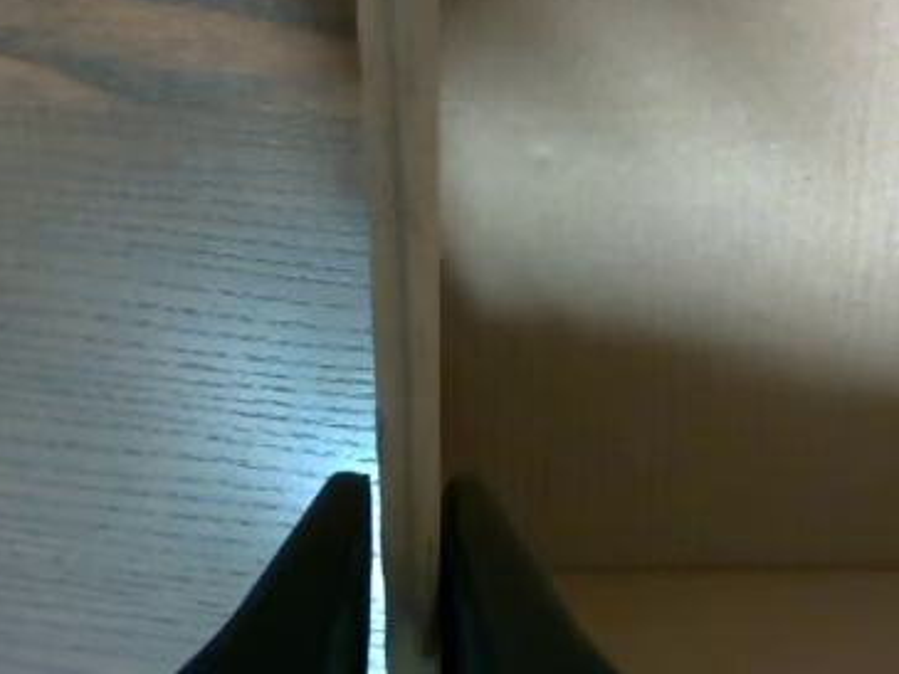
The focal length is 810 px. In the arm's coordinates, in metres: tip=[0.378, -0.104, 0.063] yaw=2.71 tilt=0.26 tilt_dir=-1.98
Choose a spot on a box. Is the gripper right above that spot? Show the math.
Box: pixel (776, 60)
Spot straight below the gripper: (394, 514)
Offset right in the image ≈ 0.070 m
Offset up in the image ≈ 0.054 m
Image right, in the arm's axes = (cos(yaw), sin(yaw)) = (cos(2.71), sin(2.71)) = (-0.908, 0.418)
Image up, in the arm's axes = (-sin(yaw), cos(yaw)) = (-0.418, -0.908)
Move = offset right × image right + offset up × image up = 0.070 × (-0.908, 0.418) + 0.054 × (-0.418, -0.908) = (-0.086, -0.020) m
New position = tip + move = (0.378, -0.104) + (-0.086, -0.020) = (0.292, -0.124) m
Length of the move = √((-0.086)² + (-0.020)²) = 0.088 m
Lined up (within 0.02 m)? 0.088 ≥ 0.02, so no
